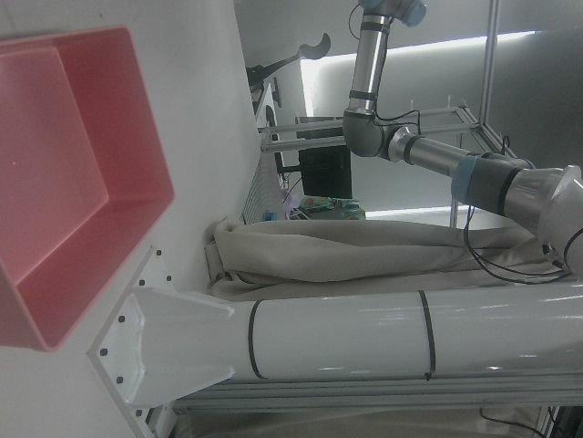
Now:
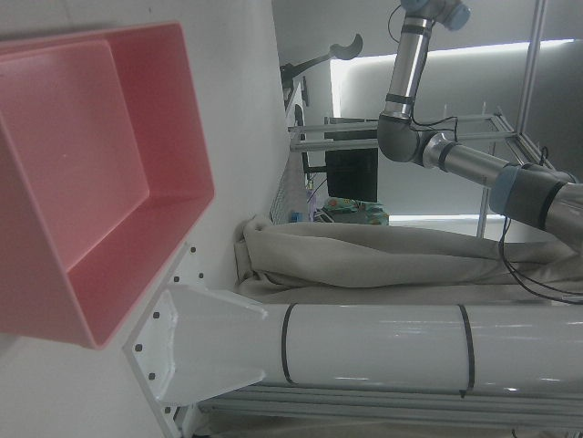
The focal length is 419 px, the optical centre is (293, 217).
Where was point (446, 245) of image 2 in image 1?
[413, 236]
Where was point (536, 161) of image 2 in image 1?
[498, 150]
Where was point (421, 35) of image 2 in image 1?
[379, 31]
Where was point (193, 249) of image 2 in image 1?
[159, 252]
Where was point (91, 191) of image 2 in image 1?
[44, 197]
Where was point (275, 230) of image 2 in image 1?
[245, 230]
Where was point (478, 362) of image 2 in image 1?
[438, 345]
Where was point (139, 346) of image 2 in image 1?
[105, 350]
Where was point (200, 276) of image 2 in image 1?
[168, 278]
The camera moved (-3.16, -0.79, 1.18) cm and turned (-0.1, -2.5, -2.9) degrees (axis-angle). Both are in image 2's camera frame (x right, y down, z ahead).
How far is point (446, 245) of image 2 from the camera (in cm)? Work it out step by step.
In image 1: (413, 236)
Lens distortion: small
Without the rotation = (413, 236) rotated by (0.1, 2.5, 2.9) degrees = (432, 242)
Shift in x = 432 - 446 = -14 px
Pixels from centre = 432 - 293 = 139 px
Depth = (focal length * move right - pixels from centre * move ahead) / shift = (419 * (-3.16) - 139 * 1.18) / (-14) = (-1324.04 - 164.02) / (-14) = -1488.06 / (-14) = 106.3 cm
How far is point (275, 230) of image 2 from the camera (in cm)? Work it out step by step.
In image 1: (245, 230)
Lens distortion: small
Without the rotation = (245, 230) rotated by (0.1, 2.5, 2.9) degrees = (263, 227)
Shift in x = 263 - 275 = -12 px
Pixels from centre = 263 - 293 = -30 px
Depth = (focal length * move right - pixels from centre * move ahead) / shift = (419 * (-3.16) - (-30) * 1.18) / (-12) = (-1324.04 - (-35.4)) / (-12) = -1288.64 / (-12) = 107.4 cm
